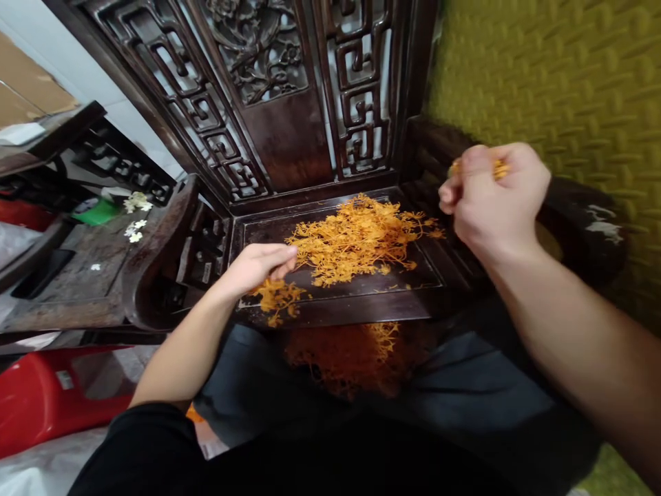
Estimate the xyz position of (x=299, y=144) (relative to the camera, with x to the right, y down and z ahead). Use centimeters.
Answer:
(-7.7, -33.1, 52.0)

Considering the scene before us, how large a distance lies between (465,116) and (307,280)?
1.757 feet

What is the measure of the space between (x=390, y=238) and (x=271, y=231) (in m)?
0.343

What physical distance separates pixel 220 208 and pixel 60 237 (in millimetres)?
463

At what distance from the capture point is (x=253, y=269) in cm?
25.6

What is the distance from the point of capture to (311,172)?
1.940 ft

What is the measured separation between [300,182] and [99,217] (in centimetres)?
60.5

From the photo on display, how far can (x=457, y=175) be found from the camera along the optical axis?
0.251m

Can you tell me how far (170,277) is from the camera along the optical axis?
0.452 metres

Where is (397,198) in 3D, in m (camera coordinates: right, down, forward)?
(0.188, -0.191, 0.687)

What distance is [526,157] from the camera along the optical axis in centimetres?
23.1

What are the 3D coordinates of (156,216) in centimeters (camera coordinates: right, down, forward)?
(-45.0, -11.0, 48.2)

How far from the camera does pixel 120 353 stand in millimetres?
794

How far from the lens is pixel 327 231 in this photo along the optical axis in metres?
0.550

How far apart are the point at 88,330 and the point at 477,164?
965 millimetres

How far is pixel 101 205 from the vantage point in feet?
1.630

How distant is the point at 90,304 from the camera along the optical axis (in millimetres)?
344

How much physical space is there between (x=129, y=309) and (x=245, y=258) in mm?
227
